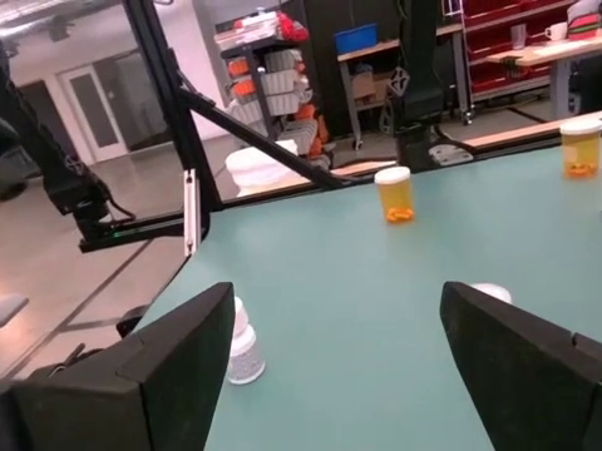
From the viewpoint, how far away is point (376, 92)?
11.885 feet

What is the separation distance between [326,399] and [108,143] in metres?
4.70

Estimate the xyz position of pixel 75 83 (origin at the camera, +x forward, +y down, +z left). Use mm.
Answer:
(4181, -1480, 2341)

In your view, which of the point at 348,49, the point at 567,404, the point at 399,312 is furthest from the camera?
the point at 348,49

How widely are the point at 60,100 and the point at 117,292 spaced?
9.056 ft

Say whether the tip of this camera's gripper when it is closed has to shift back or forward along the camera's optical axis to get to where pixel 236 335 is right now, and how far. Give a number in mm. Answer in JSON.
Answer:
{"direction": "forward", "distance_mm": 210}

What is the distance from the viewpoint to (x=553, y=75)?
7.824 ft

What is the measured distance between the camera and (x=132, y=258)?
2.97 m

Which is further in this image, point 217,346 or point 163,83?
point 163,83

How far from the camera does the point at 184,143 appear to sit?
66.2cm

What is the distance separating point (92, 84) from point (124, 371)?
192.71 inches

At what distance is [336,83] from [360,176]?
126.92 inches

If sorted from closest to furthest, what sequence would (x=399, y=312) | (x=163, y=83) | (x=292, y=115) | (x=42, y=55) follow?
(x=399, y=312), (x=163, y=83), (x=292, y=115), (x=42, y=55)

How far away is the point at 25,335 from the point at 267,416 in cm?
261.2

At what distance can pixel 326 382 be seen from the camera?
0.31 m

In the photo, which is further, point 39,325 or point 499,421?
point 39,325

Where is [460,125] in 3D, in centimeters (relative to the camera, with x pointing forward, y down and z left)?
(340.3, -83.4, -133.8)

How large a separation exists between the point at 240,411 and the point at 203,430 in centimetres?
24.5

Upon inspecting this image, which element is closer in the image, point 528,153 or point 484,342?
point 484,342

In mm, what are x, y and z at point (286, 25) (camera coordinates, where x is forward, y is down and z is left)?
(2846, -1404, 102)

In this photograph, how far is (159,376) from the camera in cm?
6.3

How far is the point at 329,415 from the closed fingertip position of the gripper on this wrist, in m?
0.21

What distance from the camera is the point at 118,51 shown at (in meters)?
4.10

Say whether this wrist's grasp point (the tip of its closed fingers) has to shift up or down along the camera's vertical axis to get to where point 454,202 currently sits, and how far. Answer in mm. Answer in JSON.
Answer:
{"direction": "up", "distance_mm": 50}

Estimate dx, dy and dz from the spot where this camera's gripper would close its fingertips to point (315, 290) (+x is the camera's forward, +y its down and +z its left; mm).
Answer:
(328, 50, -6)

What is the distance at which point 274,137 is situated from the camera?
2.65 metres

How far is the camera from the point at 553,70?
2.37 meters
